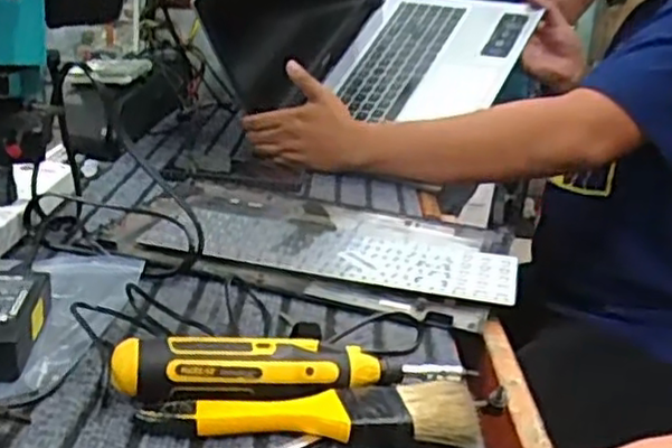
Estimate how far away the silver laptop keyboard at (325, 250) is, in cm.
71.4
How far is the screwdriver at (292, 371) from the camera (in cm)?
46.8
